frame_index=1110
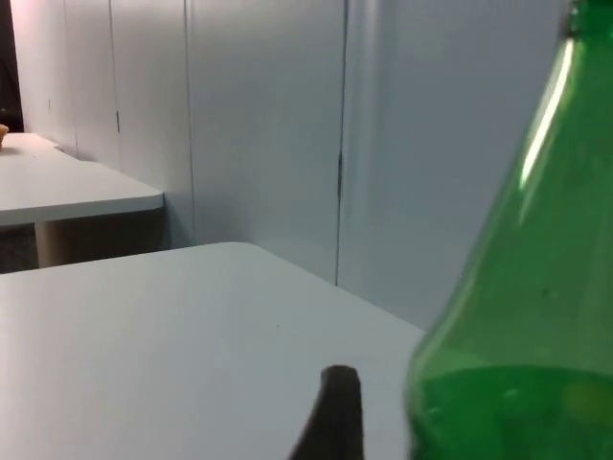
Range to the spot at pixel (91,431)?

37.0 cm.

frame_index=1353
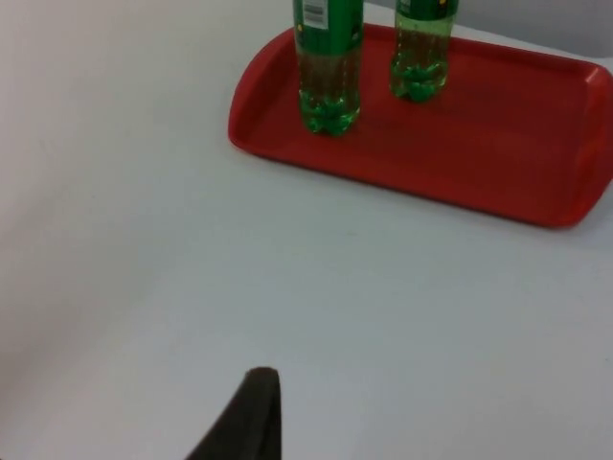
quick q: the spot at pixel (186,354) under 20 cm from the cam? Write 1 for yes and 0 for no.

0

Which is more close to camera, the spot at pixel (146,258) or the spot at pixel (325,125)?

The spot at pixel (146,258).

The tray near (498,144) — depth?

58.2 cm.

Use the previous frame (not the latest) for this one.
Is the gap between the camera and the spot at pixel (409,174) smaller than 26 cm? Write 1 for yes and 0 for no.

0

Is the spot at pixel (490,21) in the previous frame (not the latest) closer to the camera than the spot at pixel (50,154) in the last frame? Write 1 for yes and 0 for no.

1

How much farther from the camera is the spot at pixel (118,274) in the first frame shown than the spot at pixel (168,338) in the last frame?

21.0 cm.

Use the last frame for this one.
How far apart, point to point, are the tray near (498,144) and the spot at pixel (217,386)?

36.1 cm.

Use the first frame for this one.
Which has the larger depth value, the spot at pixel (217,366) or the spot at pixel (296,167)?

The spot at pixel (296,167).

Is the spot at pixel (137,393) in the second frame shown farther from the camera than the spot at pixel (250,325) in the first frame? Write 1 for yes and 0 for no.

0

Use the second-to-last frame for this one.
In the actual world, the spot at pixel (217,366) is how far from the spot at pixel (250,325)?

8.6 cm.

